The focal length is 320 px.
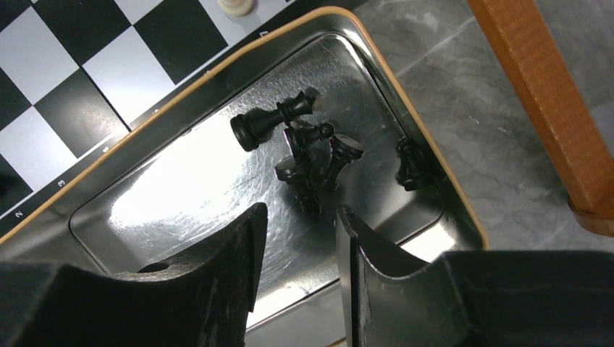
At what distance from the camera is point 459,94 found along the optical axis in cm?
15.7

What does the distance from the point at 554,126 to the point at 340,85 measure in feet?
0.31

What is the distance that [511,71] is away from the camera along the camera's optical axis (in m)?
0.13

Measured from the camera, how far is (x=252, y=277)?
11.5 centimetres

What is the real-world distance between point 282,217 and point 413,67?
0.337 ft

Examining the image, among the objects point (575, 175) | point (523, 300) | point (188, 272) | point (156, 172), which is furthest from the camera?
point (156, 172)

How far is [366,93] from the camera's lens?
156 millimetres

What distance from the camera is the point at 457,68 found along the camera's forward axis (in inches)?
6.07

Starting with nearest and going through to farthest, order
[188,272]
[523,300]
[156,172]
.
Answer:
[523,300] < [188,272] < [156,172]

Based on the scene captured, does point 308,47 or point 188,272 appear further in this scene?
point 308,47

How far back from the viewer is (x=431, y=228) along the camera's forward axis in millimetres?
170

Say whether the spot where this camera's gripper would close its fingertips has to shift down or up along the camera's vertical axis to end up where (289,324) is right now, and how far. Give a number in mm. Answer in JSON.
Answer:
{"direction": "down", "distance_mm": 74}

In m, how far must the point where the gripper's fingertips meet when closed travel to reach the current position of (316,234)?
0.03

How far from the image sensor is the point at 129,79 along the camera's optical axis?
146 millimetres

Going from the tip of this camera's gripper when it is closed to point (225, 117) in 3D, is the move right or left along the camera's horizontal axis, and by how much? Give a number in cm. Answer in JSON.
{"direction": "left", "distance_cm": 3.9}

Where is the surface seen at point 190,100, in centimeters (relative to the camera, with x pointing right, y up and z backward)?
(-4.9, 2.9, -12.7)

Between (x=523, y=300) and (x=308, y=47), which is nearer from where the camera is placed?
(x=523, y=300)

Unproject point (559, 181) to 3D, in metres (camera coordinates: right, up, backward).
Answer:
(0.131, -0.005, -0.165)

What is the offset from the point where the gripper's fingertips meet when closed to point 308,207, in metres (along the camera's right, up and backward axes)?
(0.003, 0.000, -0.017)

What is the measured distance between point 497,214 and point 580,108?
0.06m

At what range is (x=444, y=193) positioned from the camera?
161 mm

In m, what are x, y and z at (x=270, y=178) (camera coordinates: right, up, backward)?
(-0.023, -0.003, -0.168)

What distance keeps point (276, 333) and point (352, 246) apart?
130mm

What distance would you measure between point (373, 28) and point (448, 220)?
106 millimetres

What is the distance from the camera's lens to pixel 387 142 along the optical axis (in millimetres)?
162

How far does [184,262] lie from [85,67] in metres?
0.12
